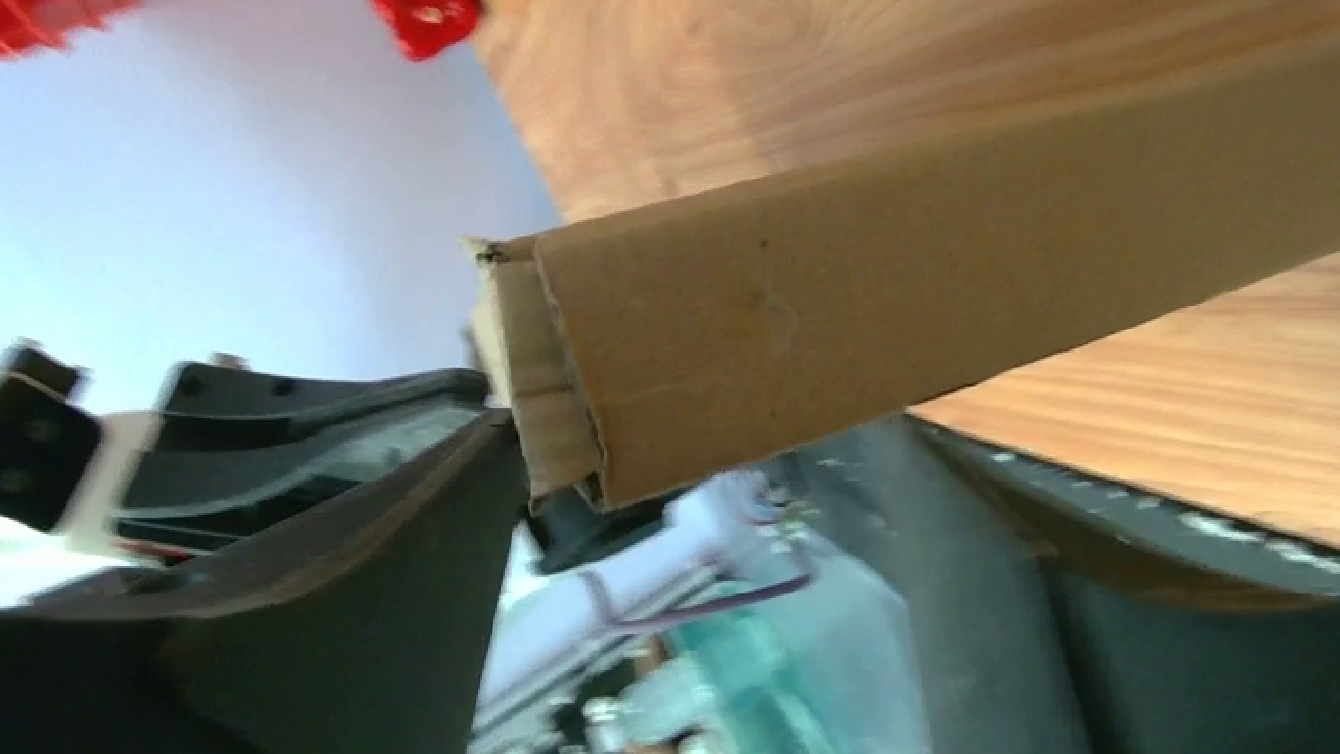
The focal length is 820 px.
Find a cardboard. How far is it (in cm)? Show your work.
Position in the image: (712, 325)
Edges: (908, 147), (964, 383)
Span in pixels = √((964 - 908)² + (383 - 147)²) = 243 px
Physical span ≈ 3.1 cm
Distance = focal length × physical span / span in pixels = 820 × 3.1 / 243 = 10.5 cm
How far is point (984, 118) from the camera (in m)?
0.202
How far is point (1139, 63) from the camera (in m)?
0.156
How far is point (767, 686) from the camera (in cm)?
90.2
